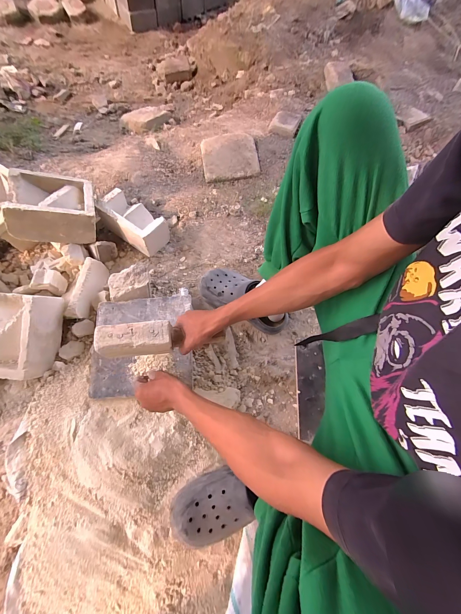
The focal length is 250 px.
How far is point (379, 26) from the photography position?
50.79 inches

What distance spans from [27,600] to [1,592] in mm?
62

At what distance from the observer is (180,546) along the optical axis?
0.490m

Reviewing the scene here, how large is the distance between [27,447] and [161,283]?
50.5cm

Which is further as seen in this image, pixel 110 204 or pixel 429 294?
pixel 110 204

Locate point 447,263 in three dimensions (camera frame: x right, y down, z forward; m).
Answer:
(0.215, -0.043, 0.245)

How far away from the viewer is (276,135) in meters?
0.956

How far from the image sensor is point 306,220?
0.414 m

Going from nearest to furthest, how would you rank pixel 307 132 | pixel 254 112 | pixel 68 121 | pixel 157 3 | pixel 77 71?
pixel 307 132 → pixel 254 112 → pixel 68 121 → pixel 77 71 → pixel 157 3

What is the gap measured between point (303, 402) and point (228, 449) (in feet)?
0.837

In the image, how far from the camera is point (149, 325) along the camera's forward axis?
0.473 m

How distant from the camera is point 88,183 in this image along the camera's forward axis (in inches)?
29.79

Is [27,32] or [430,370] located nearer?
[430,370]

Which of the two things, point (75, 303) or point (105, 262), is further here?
point (105, 262)

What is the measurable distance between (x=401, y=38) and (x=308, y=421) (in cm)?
194.9

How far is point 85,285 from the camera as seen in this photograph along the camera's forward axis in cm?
66.4

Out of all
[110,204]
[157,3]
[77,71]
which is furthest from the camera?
[157,3]

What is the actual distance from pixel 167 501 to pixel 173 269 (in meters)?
0.593

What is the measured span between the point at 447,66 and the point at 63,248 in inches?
75.27

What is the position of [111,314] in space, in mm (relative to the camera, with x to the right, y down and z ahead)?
(-307, 19, 637)

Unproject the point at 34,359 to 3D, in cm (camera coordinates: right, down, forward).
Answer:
(-46.3, 12.3, 58.4)

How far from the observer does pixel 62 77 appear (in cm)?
145.2

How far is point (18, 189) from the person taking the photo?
2.150 feet
